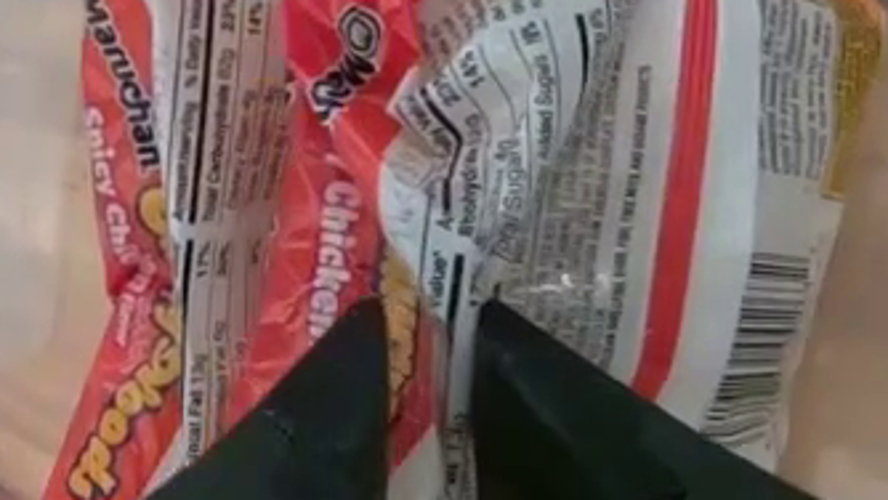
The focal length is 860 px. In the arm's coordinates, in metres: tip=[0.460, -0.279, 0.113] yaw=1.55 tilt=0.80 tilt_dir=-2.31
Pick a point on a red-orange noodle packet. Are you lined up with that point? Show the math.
Red-orange noodle packet: pixel (575, 155)
Where the gripper would land if it went straight down: (437, 329)
Offset right in the picture ≈ 0.017 m
Offset up in the picture ≈ 0.021 m
Picture right, in the arm's axes = (cos(yaw), sin(yaw)) = (cos(1.55), sin(1.55)) = (0.021, 1.000)
Picture up, in the arm's axes = (-sin(yaw), cos(yaw)) = (-1.000, 0.021)
Move = offset right · picture right + offset up · picture up = 0.017 · (0.021, 1.000) + 0.021 · (-1.000, 0.021) = (-0.021, 0.017) m
New position = tip + move = (0.460, -0.279) + (-0.021, 0.017) = (0.439, -0.262) m
Distance to move = √((-0.021)² + 0.017²) = 0.027 m
Lined up (within 0.02 m)? 0.027 ≥ 0.02, so no
